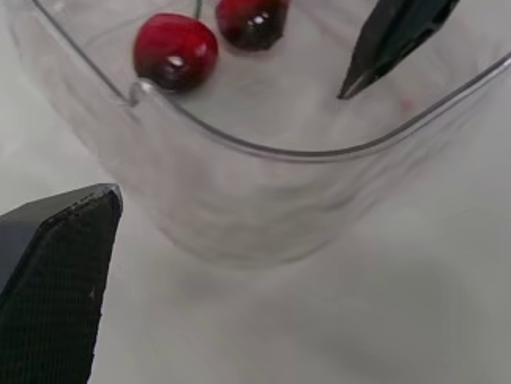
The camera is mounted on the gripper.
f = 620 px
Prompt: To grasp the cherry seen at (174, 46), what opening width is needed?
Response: 3.0 cm

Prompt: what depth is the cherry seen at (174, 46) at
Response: 22.3 cm

